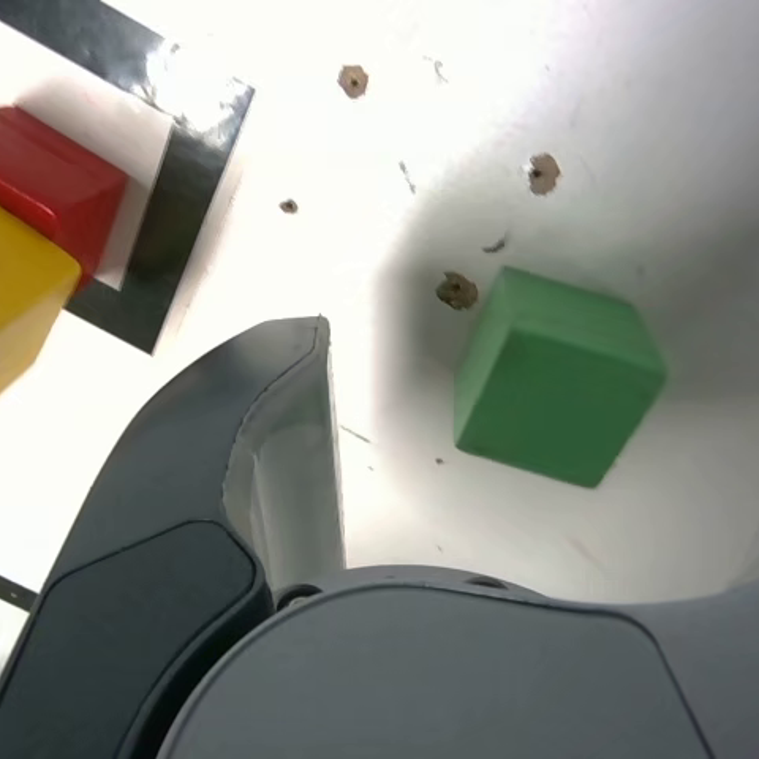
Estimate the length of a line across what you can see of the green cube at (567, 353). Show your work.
True span ≈ 5.4 cm
Opposite edges: (532, 470), (587, 289)
Span in pixels = sqrt((587 - 532)^2 + (470 - 289)^2) = 189 px
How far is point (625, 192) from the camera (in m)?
0.16
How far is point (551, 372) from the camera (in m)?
0.15
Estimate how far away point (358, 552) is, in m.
0.25
